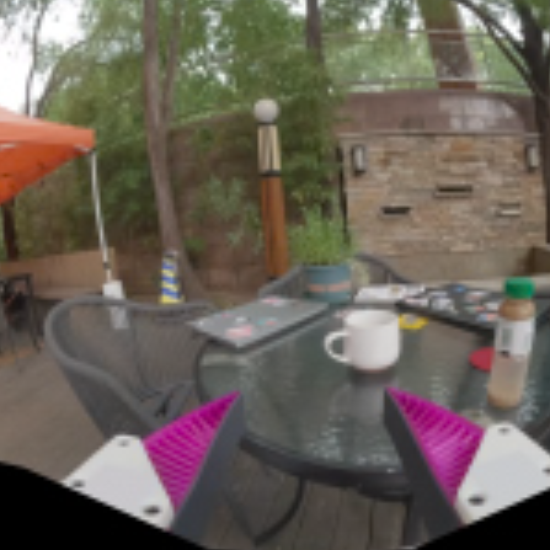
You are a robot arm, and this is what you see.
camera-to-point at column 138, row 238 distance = 12.7ft
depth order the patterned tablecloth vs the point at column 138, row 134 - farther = no patterned tablecloth in this image
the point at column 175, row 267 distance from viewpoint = 11.3ft
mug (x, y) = column 367, row 341
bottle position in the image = column 514, row 348
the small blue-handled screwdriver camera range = not in frame
